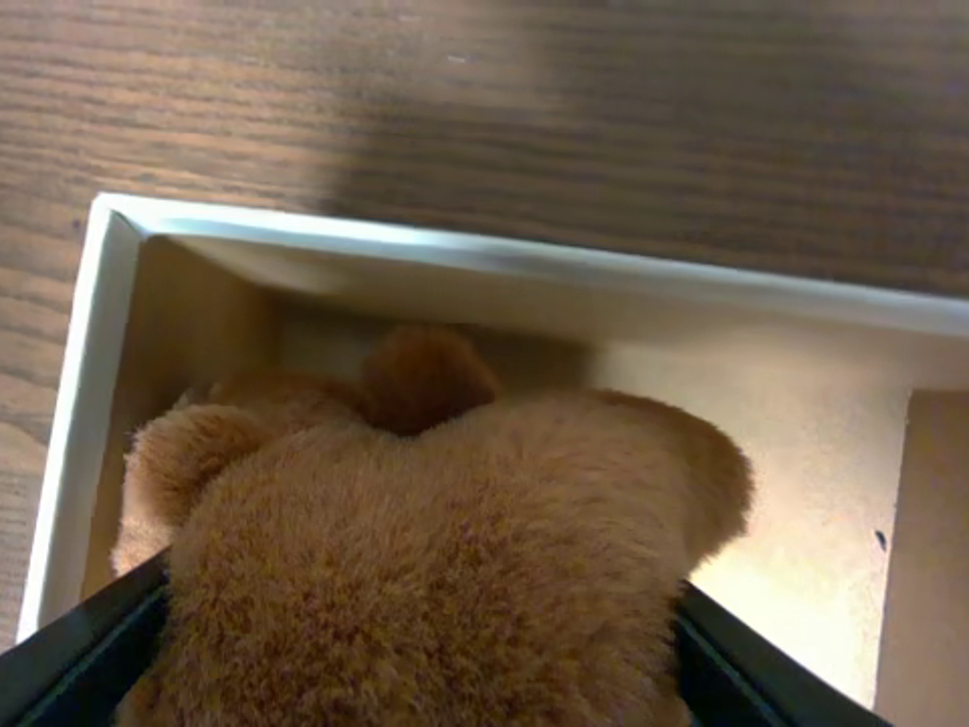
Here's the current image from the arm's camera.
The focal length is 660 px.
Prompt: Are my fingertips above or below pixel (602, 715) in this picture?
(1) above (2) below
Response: (1) above

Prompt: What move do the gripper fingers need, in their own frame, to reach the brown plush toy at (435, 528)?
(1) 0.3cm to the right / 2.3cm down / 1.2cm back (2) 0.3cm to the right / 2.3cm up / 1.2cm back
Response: (2) 0.3cm to the right / 2.3cm up / 1.2cm back

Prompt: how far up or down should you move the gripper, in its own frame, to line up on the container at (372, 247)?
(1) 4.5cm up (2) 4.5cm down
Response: (1) 4.5cm up

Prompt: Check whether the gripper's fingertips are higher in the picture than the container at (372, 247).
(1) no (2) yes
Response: (1) no

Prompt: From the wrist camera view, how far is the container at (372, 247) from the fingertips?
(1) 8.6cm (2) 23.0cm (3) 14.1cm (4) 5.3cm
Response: (4) 5.3cm

